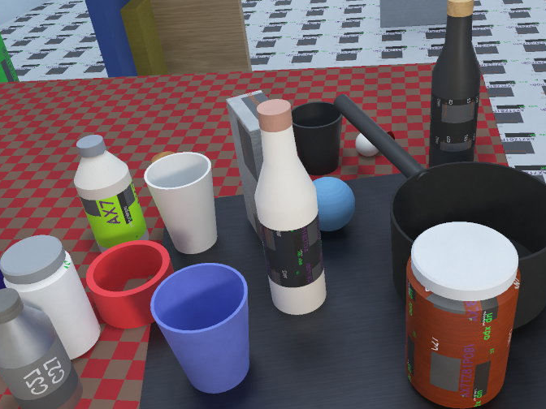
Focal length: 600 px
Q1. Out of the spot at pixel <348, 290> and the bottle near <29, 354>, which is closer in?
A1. The bottle near <29, 354>

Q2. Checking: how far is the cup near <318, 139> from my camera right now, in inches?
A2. 31.8 in

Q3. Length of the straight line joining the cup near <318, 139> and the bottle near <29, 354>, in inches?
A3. 17.6 in

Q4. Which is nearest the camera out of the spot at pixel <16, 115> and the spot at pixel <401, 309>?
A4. The spot at pixel <401, 309>

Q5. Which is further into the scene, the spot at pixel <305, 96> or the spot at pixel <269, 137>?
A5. The spot at pixel <305, 96>

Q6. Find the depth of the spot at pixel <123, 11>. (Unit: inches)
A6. 86.4 in

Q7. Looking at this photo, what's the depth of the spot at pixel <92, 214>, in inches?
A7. 28.5 in

